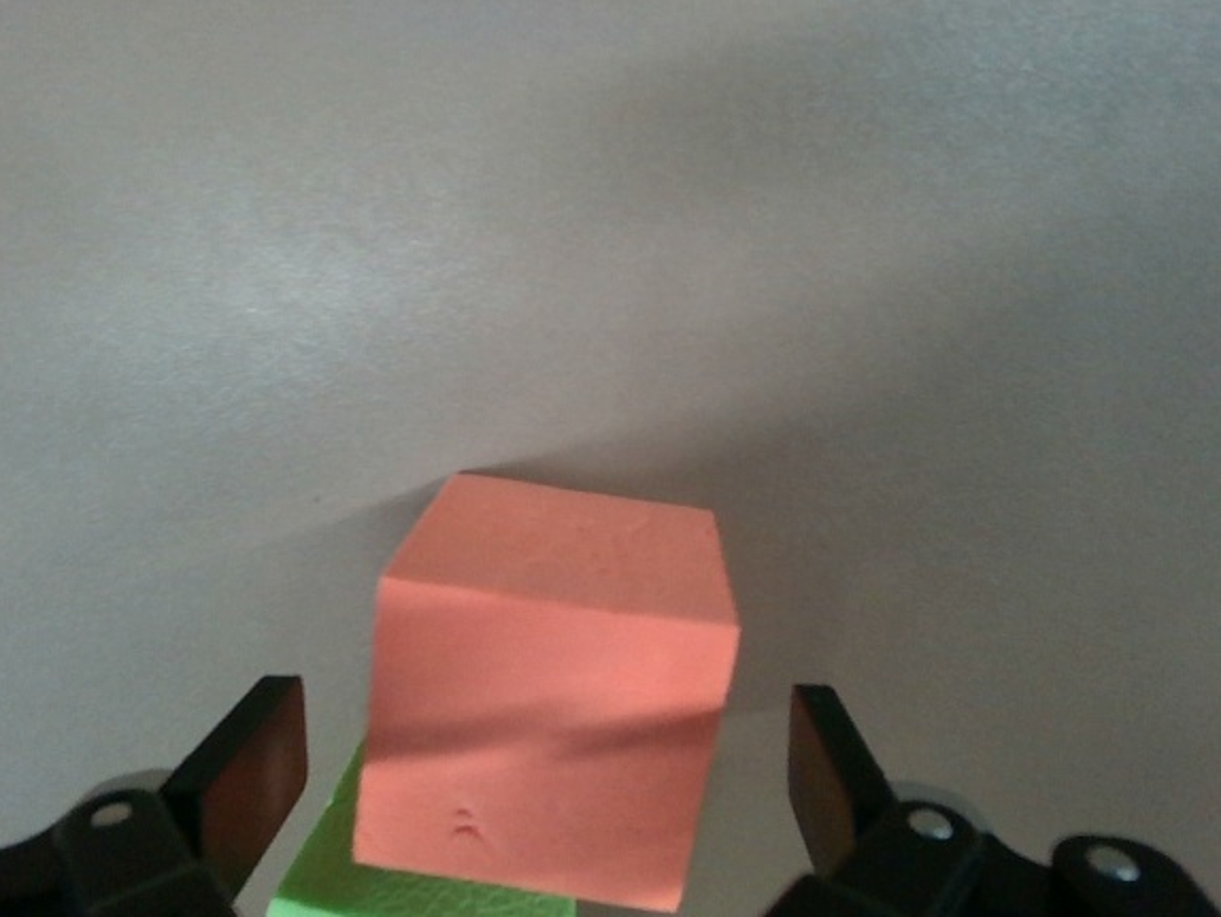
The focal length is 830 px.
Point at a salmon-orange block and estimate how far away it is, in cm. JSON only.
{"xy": [549, 713], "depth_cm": 14.5}
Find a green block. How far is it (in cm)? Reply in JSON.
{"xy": [371, 875], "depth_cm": 16.8}
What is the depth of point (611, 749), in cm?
14.6
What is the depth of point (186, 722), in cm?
21.5
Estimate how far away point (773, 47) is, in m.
0.173
